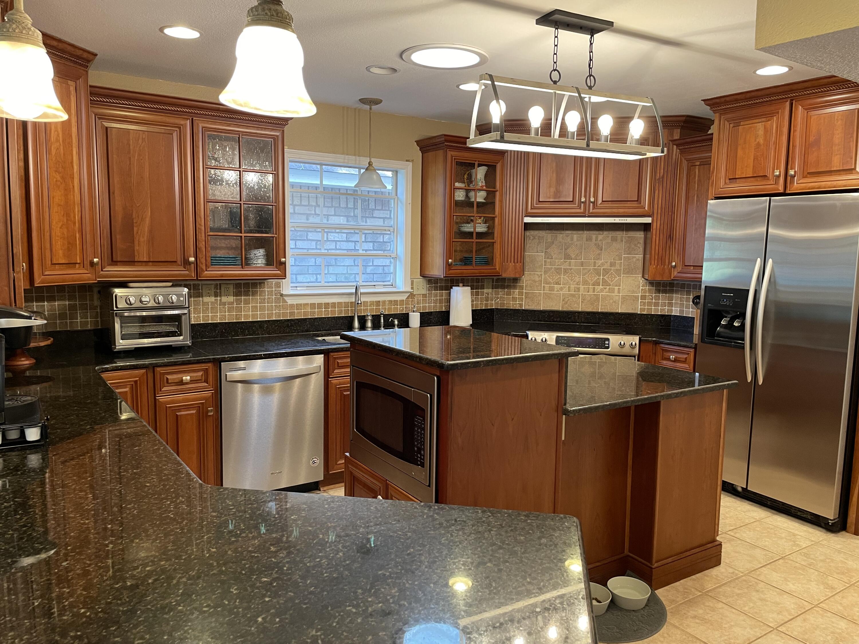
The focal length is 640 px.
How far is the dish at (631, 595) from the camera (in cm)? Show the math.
Endpoints: (608, 589), (650, 589)
Actual size: about 18.0 cm
Apparent size = 650 - 608 = 42 px
Depth = focal length * actual size / apparent size = 640 * 18.0 / 42 = 274.3 cm
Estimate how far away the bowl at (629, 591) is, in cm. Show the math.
Endpoints: (609, 590), (650, 590)
Actual size: about 17.9 cm
Apparent size = 650 - 609 = 41 px
Depth = focal length * actual size / apparent size = 640 * 17.9 / 41 = 279.4 cm
